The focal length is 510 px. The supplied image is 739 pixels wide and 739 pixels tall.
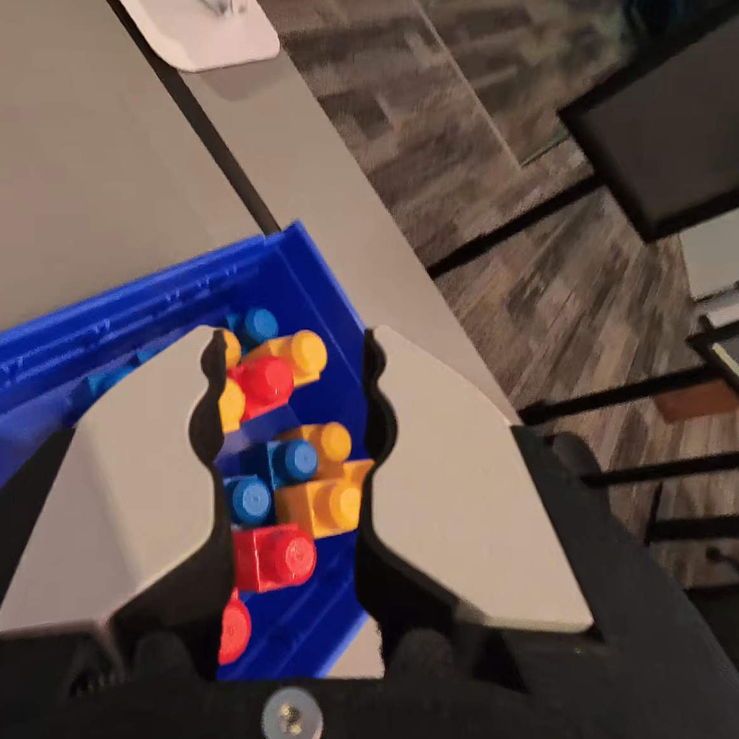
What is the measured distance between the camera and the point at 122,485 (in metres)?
0.077

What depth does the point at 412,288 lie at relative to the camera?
1.861 feet

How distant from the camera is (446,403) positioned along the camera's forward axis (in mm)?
104

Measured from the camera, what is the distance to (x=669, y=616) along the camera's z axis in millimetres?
70

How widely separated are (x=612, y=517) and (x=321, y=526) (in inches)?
9.42

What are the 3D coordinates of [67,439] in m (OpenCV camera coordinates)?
(-0.054, 0.012, 0.085)

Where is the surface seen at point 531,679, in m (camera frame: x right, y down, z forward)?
(0.017, 0.034, 0.060)

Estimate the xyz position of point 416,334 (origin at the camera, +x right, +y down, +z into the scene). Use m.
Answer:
(0.043, -0.036, 0.549)

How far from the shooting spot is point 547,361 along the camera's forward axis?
2260 millimetres

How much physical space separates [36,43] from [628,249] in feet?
11.683

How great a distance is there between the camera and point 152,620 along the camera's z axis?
2.49 inches

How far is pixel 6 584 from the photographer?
0.200ft

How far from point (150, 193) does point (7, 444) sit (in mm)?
214

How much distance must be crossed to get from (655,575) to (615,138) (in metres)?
0.813

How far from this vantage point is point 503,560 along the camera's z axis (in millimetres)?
74

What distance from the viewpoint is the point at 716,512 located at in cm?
295.3
